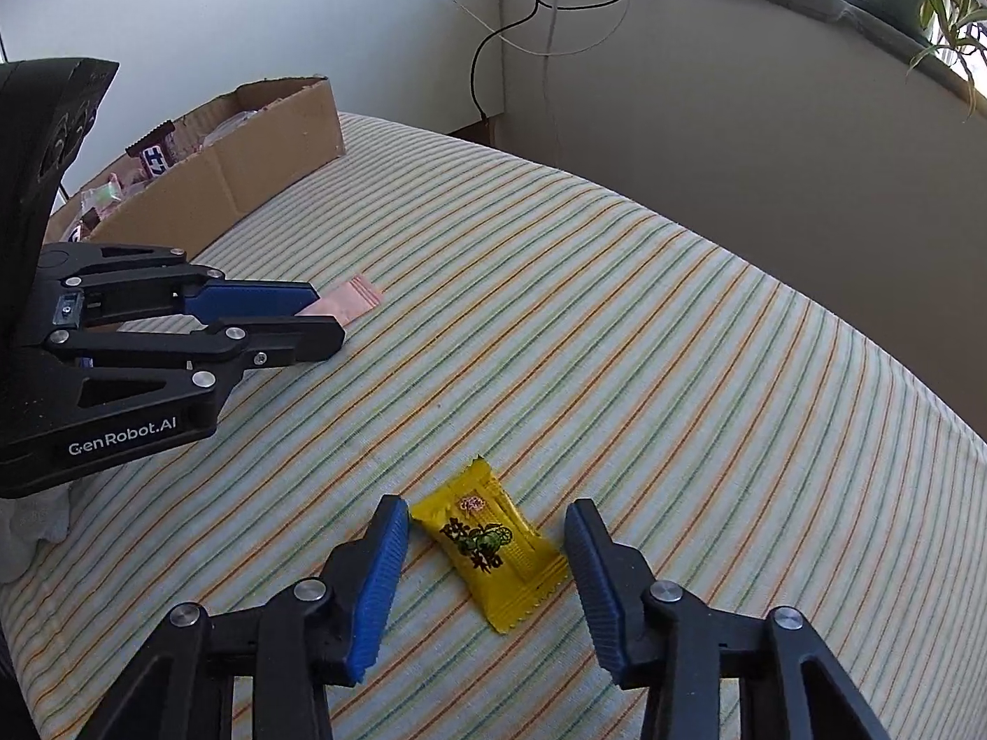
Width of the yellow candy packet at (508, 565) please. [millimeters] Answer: 24
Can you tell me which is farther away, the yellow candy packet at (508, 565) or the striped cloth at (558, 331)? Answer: striped cloth
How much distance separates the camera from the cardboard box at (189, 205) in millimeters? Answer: 191
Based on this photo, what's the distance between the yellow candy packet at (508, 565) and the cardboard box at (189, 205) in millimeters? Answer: 253
